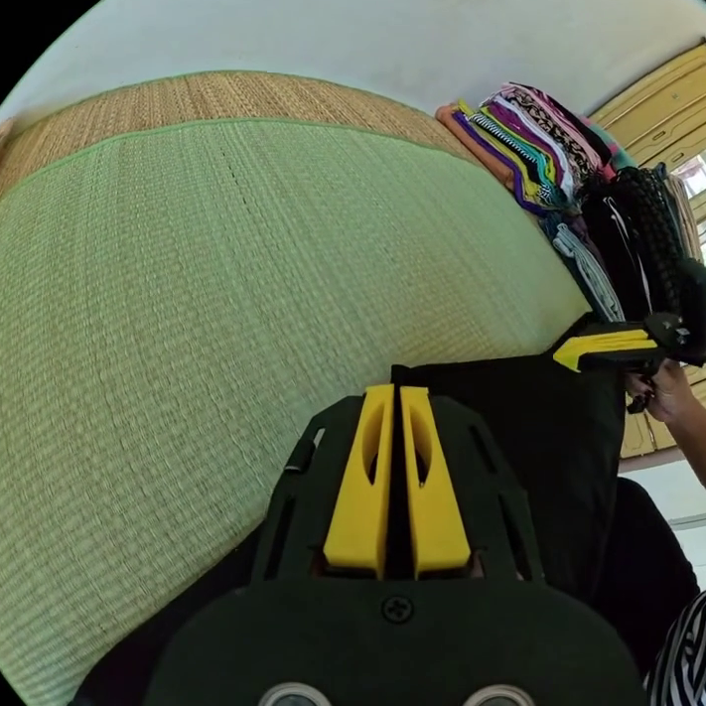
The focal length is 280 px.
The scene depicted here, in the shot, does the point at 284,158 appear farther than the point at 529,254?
No

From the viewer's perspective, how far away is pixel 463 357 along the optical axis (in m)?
0.338

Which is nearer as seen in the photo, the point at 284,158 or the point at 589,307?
the point at 284,158

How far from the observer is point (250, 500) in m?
0.182

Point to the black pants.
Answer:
(533, 449)

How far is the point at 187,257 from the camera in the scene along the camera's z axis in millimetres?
248

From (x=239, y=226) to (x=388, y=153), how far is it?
40.9 centimetres

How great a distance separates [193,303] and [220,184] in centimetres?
18.3

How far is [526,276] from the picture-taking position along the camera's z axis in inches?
21.34

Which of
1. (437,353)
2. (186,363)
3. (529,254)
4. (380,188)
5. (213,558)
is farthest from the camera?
(529,254)

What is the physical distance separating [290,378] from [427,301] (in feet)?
0.687

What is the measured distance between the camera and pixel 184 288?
234mm

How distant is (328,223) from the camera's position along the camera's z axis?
34.2cm

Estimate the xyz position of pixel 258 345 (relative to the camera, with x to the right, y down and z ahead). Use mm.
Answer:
(-82, -9, 240)

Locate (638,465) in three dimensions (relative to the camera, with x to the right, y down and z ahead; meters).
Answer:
(2.221, 0.789, 1.292)

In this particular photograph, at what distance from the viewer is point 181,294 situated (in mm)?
231

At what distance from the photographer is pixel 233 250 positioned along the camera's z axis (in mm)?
272

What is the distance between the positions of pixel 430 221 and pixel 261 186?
27.8 centimetres
